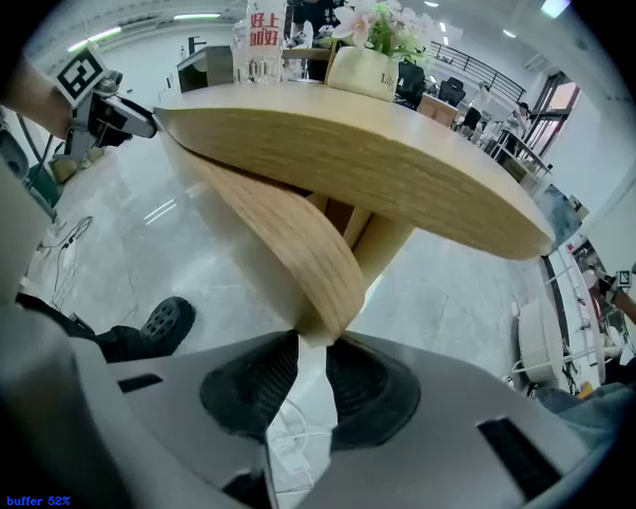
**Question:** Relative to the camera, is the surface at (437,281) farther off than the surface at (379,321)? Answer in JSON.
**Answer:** {"value": true}

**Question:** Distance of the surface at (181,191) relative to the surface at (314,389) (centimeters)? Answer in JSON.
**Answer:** {"value_cm": 102.4}

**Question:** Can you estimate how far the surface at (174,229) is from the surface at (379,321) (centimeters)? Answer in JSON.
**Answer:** {"value_cm": 84.1}

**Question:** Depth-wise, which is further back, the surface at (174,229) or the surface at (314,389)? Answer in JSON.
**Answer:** {"value": "surface at (174,229)"}

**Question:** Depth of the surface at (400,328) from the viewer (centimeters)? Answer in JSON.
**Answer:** {"value_cm": 44.8}

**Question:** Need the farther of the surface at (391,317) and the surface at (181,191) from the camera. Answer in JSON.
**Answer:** {"value": "surface at (181,191)"}

